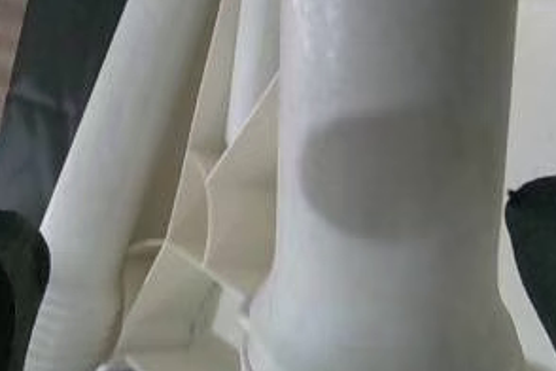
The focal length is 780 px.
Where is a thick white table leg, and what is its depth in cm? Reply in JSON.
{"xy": [382, 353], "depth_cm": 9.6}
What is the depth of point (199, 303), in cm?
32.2
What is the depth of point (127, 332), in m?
0.327
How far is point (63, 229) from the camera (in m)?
0.322
